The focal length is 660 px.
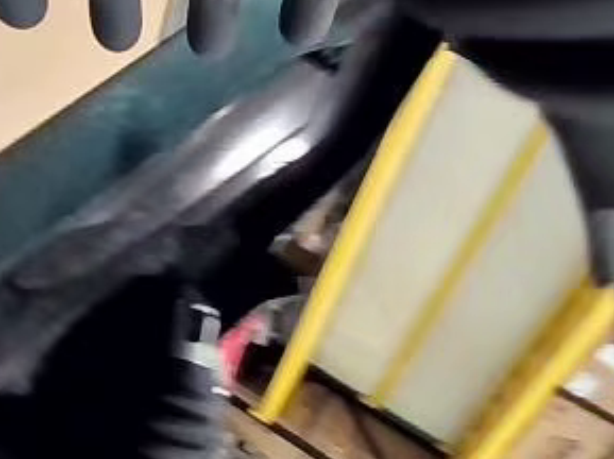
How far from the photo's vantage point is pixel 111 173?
0.606 feet

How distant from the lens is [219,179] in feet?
1.139

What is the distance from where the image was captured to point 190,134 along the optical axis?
19.5cm

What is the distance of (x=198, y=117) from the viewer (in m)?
0.198

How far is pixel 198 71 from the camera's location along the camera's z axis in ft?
0.686
